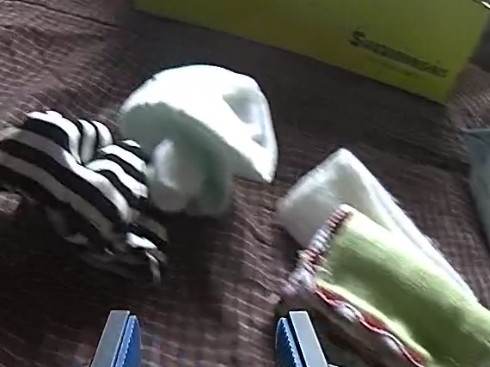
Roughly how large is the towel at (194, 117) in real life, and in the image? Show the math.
Physical size: about 6.8 cm
Endpoints: (174, 67), (231, 204)
Size in the image = sqrt((231 - 174)^2 + (204 - 67)^2) = 148 px
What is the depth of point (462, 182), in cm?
33.9
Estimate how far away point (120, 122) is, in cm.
22.9
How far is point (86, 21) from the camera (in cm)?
33.9
